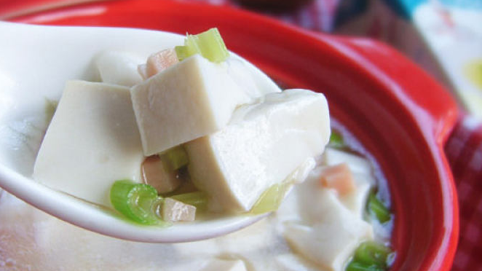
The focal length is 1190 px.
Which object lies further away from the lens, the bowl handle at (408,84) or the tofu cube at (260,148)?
the bowl handle

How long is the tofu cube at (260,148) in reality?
about 33 millimeters

